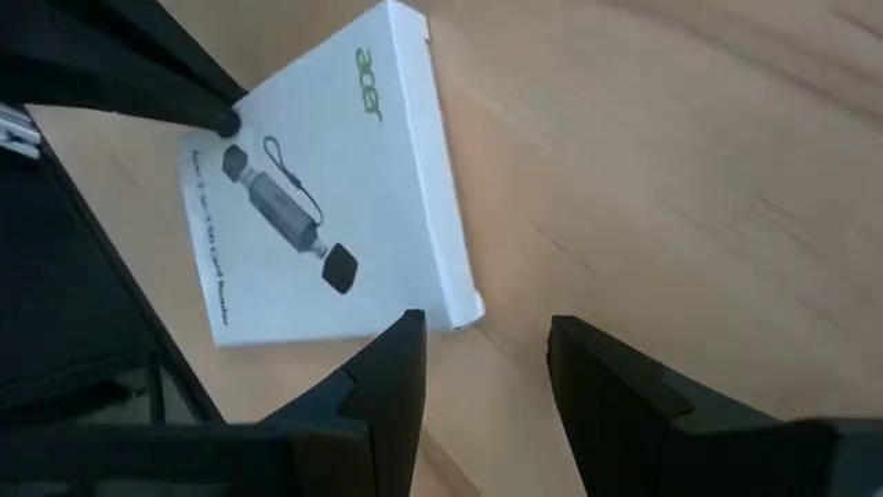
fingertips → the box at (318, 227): 0.063 metres
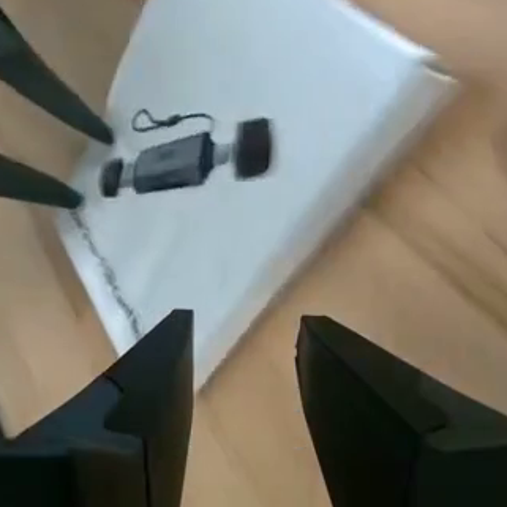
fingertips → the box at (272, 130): 0.055 metres
